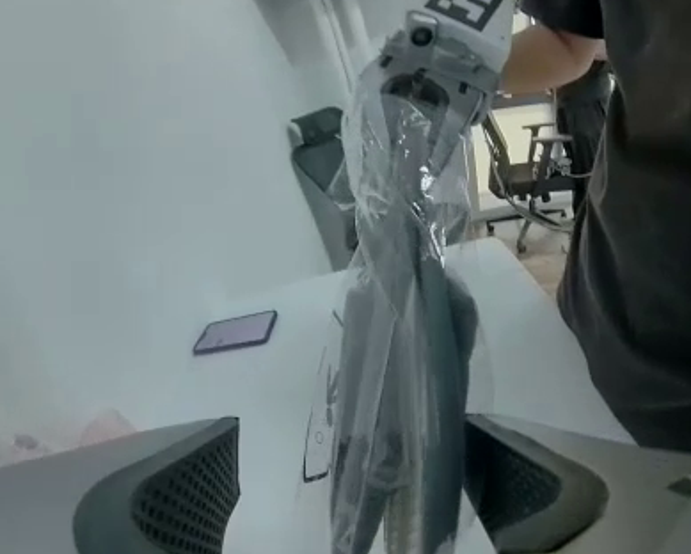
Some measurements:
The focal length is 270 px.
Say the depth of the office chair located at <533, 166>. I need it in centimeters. 146.8 centimeters
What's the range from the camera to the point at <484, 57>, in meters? 0.166 meters
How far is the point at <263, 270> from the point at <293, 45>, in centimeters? 178.7 centimeters
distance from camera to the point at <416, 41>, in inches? 6.6 inches
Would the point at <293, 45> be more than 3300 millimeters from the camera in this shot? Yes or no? No
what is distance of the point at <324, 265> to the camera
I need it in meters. 1.492 meters
